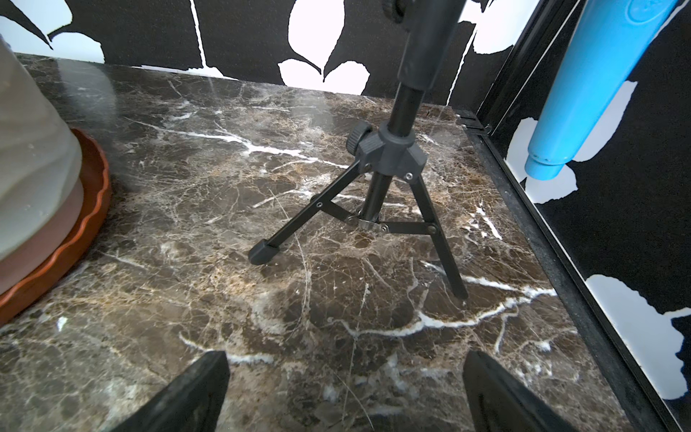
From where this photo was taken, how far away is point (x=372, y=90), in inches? Close to 15.9 in.
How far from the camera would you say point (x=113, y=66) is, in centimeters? Roughly 33.1 cm.
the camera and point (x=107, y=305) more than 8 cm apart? yes
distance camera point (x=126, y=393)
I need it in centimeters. It's roughly 13.2 cm from the lens.
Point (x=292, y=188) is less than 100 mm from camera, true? no
